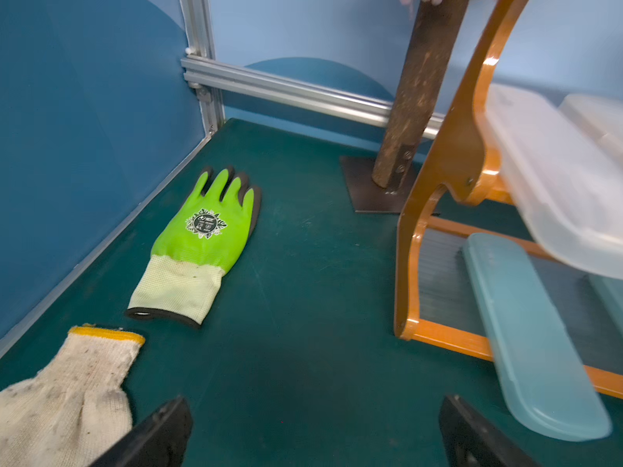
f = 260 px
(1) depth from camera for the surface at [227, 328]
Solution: approximately 24.7 centimetres
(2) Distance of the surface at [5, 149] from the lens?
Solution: approximately 23.7 centimetres
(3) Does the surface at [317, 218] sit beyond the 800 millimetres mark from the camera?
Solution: no
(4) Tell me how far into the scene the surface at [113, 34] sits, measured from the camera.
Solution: approximately 32.2 centimetres
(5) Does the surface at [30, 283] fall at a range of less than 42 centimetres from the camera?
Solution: yes
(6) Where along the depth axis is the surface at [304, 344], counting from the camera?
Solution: approximately 24.4 centimetres
